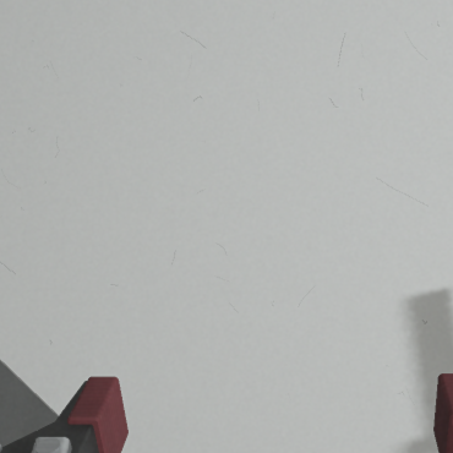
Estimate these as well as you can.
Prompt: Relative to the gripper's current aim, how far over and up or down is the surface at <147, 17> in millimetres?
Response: 76 left, 63 up

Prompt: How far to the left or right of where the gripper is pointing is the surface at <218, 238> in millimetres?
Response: 40 left

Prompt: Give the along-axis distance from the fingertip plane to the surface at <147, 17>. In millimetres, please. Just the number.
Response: 218

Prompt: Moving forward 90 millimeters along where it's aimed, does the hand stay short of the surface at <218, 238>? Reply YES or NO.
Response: YES.

